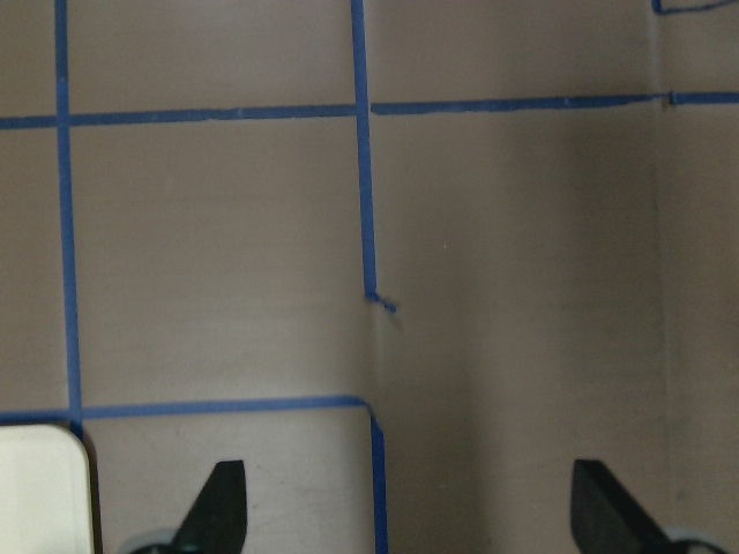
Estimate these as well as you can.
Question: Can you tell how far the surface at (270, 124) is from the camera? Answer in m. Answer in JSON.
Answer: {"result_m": 0.43}

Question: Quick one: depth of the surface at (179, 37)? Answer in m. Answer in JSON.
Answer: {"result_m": 0.43}

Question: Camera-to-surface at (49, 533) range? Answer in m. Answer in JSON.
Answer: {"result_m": 0.43}

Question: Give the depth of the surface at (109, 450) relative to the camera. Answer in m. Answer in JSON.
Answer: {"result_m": 0.43}

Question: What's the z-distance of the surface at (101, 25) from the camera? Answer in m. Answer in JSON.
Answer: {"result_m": 0.43}

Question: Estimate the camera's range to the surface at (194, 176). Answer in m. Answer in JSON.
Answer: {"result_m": 0.43}

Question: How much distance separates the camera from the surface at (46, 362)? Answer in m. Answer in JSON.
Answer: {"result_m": 0.43}

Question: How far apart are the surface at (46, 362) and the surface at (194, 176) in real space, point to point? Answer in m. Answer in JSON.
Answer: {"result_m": 0.19}

